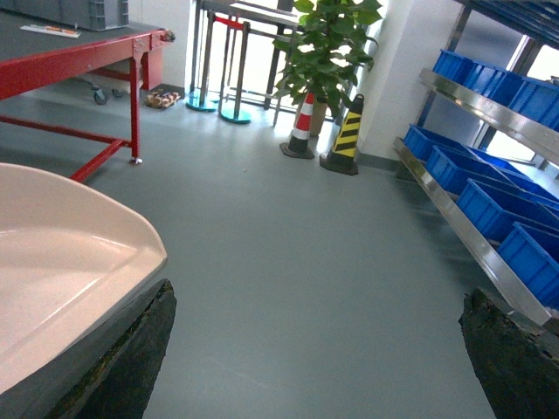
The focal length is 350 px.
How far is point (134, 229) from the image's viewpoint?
0.282 meters

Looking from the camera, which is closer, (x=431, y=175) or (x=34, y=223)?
(x=34, y=223)

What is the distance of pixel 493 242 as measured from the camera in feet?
5.449

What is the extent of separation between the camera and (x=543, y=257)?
4.487 ft

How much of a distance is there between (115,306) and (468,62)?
2.445 m

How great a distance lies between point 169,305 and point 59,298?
0.205 meters

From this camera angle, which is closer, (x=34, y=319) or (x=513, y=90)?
(x=34, y=319)

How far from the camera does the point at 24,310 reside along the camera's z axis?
0.786 feet

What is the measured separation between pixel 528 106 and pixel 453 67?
31.34 inches

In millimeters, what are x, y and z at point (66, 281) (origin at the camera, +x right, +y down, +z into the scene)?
(-163, 49, 261)

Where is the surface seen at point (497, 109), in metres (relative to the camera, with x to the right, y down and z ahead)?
(1.067, -0.535, 1.744)

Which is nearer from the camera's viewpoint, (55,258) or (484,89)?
(55,258)

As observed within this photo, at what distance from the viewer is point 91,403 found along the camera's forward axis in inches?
2.49

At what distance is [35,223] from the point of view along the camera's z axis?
0.278 meters

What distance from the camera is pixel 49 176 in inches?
10.87

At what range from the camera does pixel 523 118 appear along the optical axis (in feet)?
5.120

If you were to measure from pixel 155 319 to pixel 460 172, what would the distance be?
2.242 meters

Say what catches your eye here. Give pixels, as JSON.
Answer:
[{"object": "red-framed bench", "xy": [78, 57]}]
